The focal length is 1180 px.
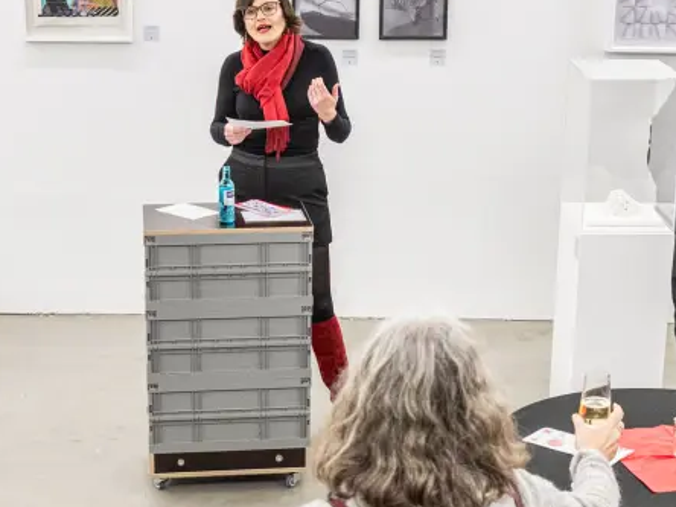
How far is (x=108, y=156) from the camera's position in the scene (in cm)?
658

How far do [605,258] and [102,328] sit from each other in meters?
3.08

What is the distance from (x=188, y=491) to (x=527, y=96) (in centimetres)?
303

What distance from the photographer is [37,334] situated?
649 centimetres

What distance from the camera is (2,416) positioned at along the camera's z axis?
213 inches

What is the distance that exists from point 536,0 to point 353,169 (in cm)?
134

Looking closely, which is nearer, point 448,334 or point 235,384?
point 448,334

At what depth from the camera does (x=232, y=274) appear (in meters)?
4.42

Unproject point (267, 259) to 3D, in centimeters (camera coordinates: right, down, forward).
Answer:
(-27, 2, 444)

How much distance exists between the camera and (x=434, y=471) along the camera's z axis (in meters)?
2.10

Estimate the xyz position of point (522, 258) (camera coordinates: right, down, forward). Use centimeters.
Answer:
(104, 2, 677)

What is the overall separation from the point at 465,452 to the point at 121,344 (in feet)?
14.6

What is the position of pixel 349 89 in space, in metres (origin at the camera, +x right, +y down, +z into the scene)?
(0.06, -0.91, 6.49)

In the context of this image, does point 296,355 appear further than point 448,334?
Yes

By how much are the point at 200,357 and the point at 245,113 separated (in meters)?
1.14

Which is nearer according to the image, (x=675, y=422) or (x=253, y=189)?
(x=675, y=422)

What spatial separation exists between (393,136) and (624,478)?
368cm

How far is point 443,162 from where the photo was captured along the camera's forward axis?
6.62 m

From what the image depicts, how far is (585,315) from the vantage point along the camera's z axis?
474 cm

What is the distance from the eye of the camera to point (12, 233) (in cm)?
670

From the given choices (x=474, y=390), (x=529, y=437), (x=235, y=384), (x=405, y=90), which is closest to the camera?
(x=474, y=390)

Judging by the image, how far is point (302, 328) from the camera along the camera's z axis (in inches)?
178

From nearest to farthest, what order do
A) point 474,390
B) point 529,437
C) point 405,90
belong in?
point 474,390, point 529,437, point 405,90
